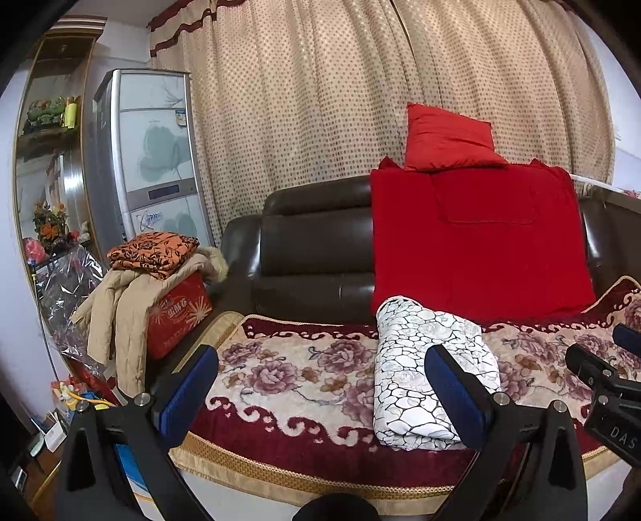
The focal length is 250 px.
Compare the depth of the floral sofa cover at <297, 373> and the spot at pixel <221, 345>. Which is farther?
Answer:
The spot at pixel <221, 345> is further.
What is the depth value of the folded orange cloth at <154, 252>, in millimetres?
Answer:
Looks like 574 mm.
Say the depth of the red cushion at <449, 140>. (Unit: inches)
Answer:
Close to 28.8 in.
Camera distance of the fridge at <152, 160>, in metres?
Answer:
Its depth is about 0.826 m.
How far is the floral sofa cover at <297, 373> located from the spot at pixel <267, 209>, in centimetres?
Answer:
roughly 67.7 cm
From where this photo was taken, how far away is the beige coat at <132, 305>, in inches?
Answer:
Somewhere near 18.9 in.
